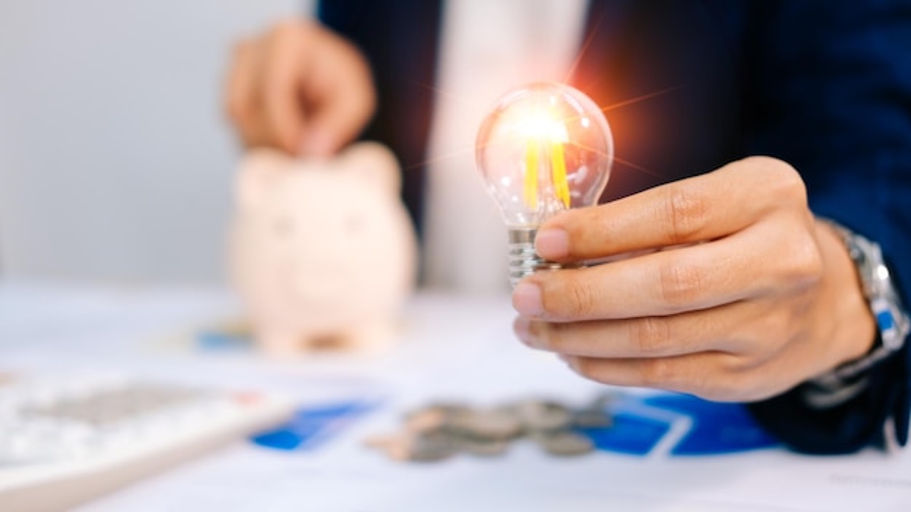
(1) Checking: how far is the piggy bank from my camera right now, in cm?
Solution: 62.4 cm
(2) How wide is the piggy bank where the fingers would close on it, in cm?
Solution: 10.6 cm
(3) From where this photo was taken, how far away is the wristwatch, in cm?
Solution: 43.7 cm
